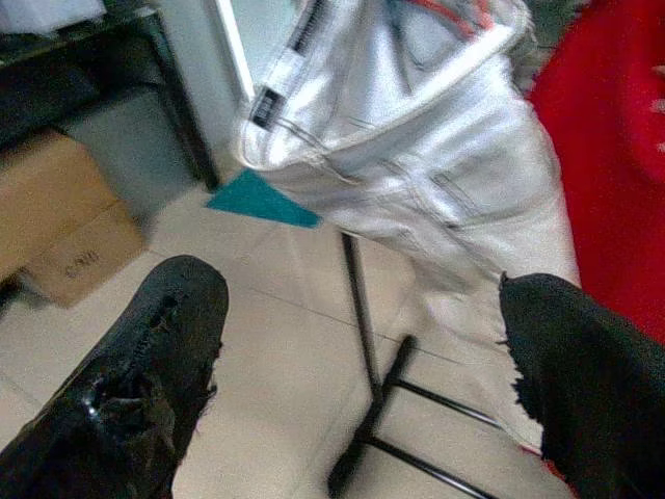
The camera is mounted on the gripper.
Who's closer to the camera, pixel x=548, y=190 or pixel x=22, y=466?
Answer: pixel x=22, y=466
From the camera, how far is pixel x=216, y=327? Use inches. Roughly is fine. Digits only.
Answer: 4
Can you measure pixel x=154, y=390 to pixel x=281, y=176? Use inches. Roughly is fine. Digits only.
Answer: 10
